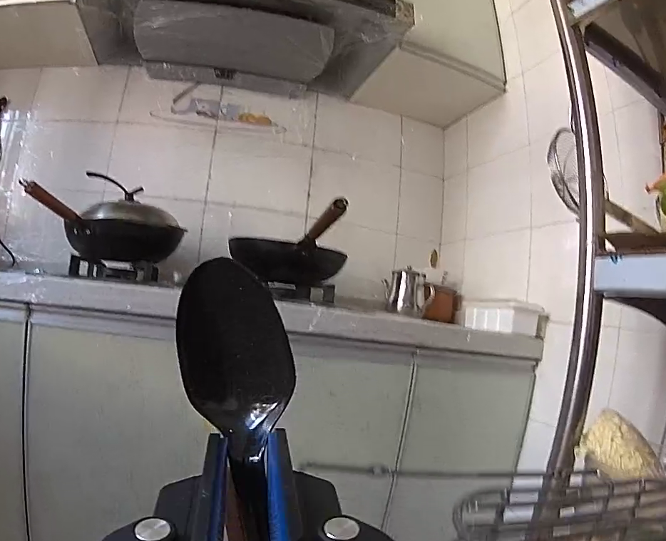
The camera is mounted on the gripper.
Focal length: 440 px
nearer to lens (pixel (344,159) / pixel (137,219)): pixel (137,219)
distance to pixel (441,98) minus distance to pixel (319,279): 0.3 m
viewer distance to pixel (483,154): 1.4 m
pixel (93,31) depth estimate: 1.1 m
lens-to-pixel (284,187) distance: 1.4 m
